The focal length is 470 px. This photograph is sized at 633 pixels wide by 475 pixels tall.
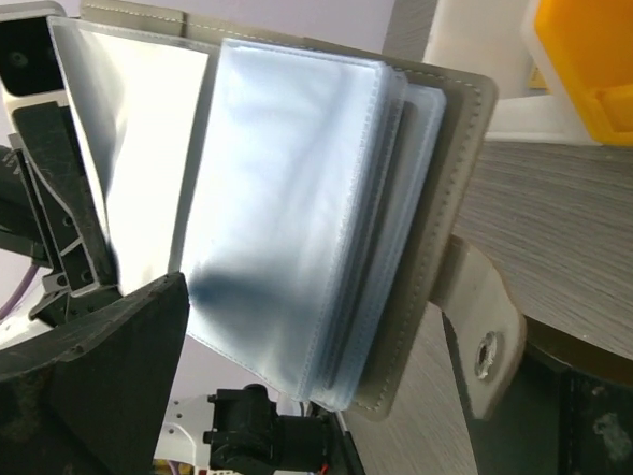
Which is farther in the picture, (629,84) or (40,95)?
(40,95)

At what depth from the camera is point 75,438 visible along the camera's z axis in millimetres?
82

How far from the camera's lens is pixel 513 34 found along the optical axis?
0.31 metres

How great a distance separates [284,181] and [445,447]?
292 millimetres

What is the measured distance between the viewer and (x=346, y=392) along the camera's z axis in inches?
5.21

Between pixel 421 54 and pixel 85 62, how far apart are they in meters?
0.43

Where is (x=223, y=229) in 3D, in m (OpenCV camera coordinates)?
(-0.028, -0.002, 0.140)

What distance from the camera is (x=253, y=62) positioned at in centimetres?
12.4

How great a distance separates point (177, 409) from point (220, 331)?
42.0cm

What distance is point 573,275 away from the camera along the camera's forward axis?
25.4 centimetres

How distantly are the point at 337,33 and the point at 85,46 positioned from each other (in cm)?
61.3

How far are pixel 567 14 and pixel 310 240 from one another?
0.509 feet

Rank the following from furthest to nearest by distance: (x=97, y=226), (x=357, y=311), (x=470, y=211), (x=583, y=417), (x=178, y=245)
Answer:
(x=470, y=211) → (x=97, y=226) → (x=178, y=245) → (x=357, y=311) → (x=583, y=417)

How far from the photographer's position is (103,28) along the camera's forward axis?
16.1cm

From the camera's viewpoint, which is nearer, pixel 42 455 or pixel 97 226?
pixel 42 455

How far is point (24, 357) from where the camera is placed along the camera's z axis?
0.08 m

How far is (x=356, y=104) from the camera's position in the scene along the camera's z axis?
0.370 feet

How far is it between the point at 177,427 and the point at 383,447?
0.723 ft

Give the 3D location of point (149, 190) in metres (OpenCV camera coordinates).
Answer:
(-0.057, -0.016, 0.159)

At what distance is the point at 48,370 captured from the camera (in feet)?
0.24

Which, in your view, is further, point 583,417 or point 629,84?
point 629,84

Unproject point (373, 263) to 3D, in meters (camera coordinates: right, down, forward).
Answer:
(0.015, 0.007, 0.124)

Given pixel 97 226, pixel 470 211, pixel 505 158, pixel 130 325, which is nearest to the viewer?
pixel 130 325
